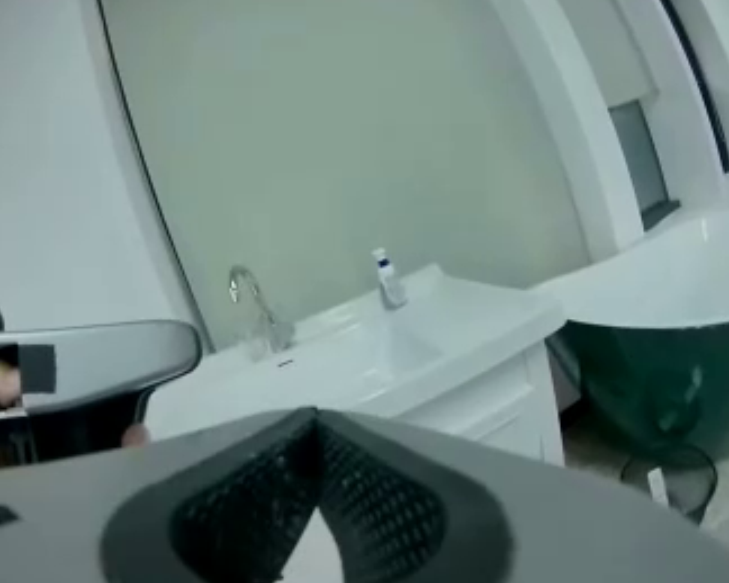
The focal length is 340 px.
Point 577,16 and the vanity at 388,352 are 181.5 centimetres apart.
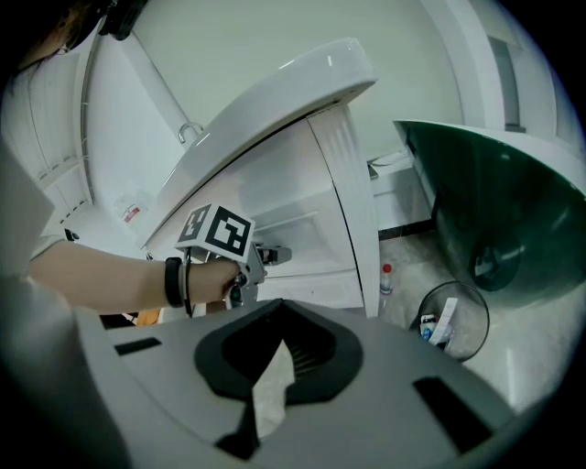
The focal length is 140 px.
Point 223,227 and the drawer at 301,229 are 13.4 centimetres apart.
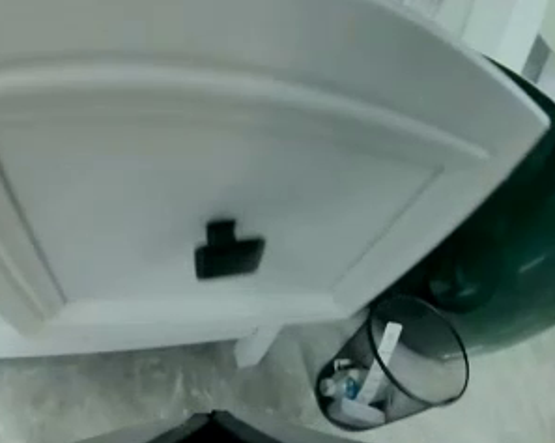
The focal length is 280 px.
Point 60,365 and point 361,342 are 61.5 centimetres apart.
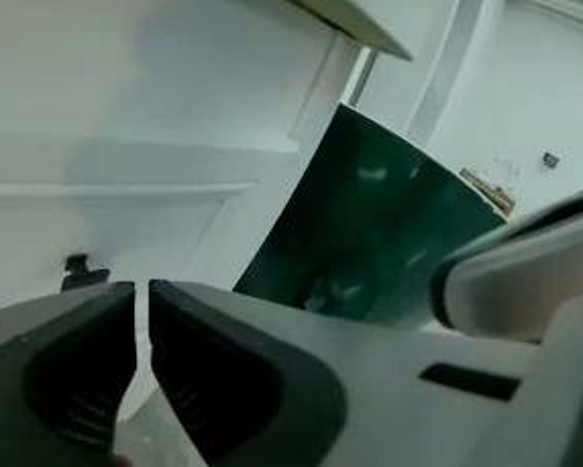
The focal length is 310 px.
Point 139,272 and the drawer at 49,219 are 9.7 centimetres apart.
